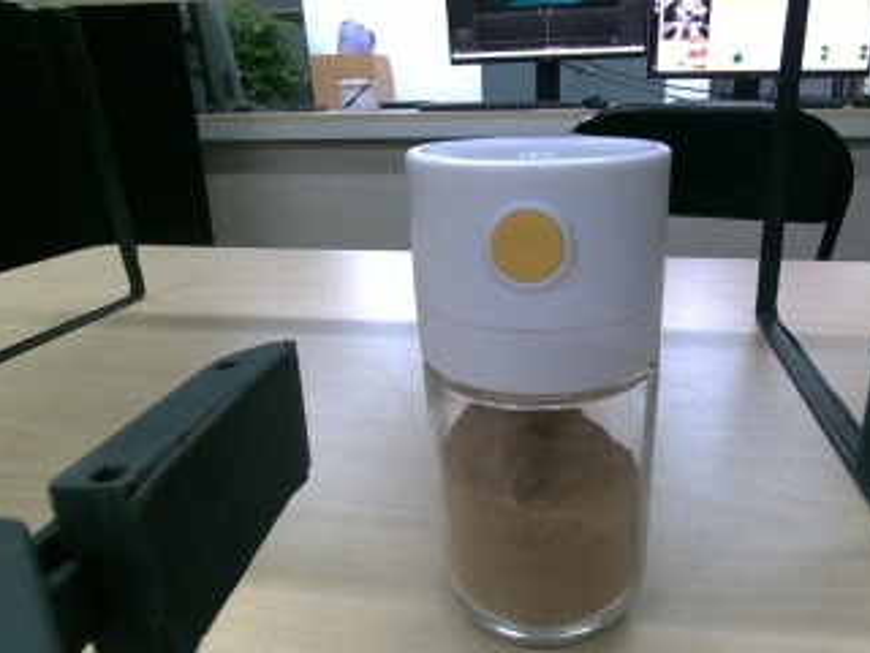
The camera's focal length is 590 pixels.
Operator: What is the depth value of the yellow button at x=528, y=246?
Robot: Somewhere near 11.2 centimeters.
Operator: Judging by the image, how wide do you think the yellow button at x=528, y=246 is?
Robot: Somewhere near 1.4 centimeters.
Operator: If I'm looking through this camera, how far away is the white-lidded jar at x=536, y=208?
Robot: It's about 11.0 centimeters away.
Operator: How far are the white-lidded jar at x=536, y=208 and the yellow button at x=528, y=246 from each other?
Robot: I get 0.7 centimeters.
